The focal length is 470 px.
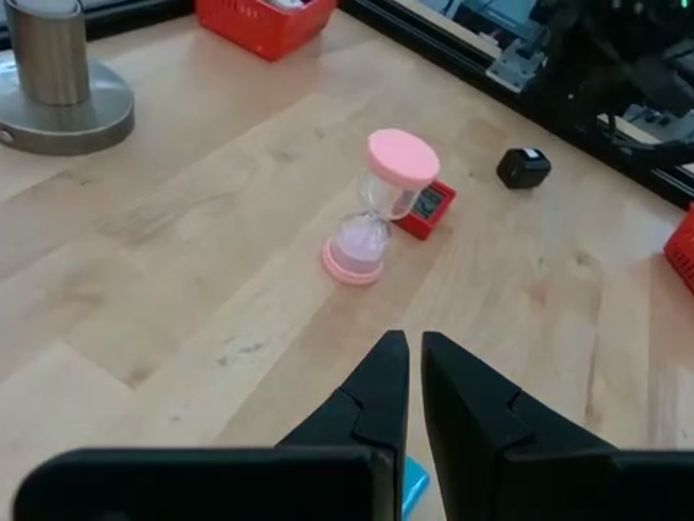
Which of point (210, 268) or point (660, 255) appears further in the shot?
point (660, 255)

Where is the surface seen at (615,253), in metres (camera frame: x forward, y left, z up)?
(0.444, -0.263, 0.006)

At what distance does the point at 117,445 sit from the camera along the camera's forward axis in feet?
0.710

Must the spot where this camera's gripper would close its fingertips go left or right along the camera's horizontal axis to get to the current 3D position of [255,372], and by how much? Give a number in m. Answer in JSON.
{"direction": "left", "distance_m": 0.066}

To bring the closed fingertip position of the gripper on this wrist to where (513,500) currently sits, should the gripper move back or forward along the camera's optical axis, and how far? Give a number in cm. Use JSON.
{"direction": "back", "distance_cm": 5.5}

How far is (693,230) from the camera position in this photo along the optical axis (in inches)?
17.20

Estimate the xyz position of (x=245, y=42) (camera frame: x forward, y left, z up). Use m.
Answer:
(0.470, 0.100, 0.216)

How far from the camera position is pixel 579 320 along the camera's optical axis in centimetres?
36.6

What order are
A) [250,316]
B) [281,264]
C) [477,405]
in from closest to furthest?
[477,405] < [250,316] < [281,264]

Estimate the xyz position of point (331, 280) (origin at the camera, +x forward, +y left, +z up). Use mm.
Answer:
(318, 10, -13)

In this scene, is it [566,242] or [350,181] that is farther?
[566,242]

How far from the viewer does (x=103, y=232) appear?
0.289 metres

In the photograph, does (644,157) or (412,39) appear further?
(412,39)

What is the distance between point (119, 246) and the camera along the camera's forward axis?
0.938 ft

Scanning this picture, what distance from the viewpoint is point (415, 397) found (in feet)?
0.911

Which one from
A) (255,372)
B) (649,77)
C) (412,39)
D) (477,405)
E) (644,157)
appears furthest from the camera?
(412,39)

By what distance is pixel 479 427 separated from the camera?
6.4cm

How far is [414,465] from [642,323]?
0.926 ft

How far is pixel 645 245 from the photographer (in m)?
0.472

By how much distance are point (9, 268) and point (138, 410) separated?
0.355 ft

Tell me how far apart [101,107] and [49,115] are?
0.033 meters

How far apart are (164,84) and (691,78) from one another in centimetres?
85.9

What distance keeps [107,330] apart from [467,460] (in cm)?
22.9

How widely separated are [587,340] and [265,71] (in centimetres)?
38.1

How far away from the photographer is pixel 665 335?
0.387 meters

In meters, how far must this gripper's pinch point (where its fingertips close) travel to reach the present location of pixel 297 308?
0.192

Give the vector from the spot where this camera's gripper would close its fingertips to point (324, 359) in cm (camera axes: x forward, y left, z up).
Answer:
(16.8, 2.8, -3.8)
